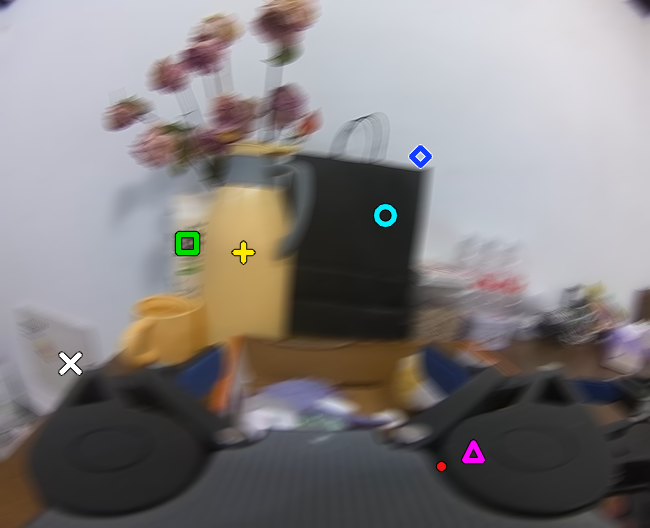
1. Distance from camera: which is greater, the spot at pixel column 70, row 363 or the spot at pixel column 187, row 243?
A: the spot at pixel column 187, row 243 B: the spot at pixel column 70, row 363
B: the spot at pixel column 70, row 363
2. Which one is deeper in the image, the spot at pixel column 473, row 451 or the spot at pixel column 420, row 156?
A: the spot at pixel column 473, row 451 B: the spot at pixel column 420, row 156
B: the spot at pixel column 420, row 156
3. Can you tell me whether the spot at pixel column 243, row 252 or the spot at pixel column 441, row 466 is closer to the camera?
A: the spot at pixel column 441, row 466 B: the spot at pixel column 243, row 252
A: the spot at pixel column 441, row 466
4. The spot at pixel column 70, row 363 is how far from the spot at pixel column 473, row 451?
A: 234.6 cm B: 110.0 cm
B: 110.0 cm
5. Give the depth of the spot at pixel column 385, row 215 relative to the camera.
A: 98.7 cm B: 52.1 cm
B: 52.1 cm
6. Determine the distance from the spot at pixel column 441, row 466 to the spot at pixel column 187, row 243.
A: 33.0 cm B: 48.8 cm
B: 48.8 cm
